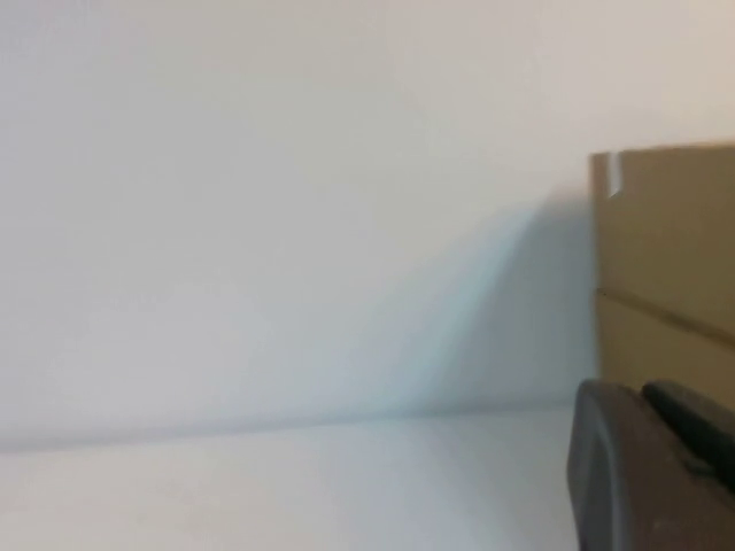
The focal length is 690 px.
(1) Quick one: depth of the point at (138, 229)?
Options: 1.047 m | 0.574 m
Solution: 0.574 m
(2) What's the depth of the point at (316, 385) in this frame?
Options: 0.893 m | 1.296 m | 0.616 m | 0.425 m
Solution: 0.616 m
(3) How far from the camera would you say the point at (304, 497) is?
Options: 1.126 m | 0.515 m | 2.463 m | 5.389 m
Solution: 0.515 m
